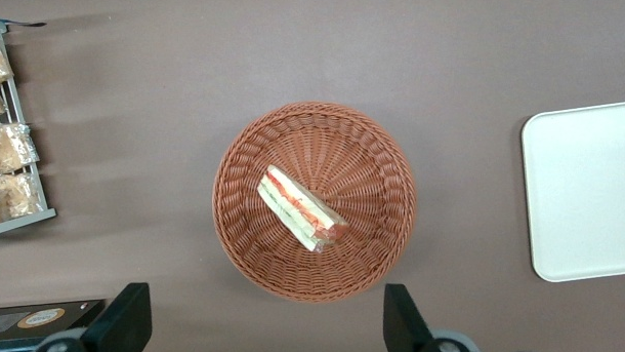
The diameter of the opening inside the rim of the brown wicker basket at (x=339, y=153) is 27.5 cm.
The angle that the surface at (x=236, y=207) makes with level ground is 51 degrees.
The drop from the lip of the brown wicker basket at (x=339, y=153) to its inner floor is 4.4 cm.
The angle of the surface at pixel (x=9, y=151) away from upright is 74 degrees.
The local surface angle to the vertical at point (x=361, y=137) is 35 degrees.
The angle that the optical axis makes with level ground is 84 degrees.
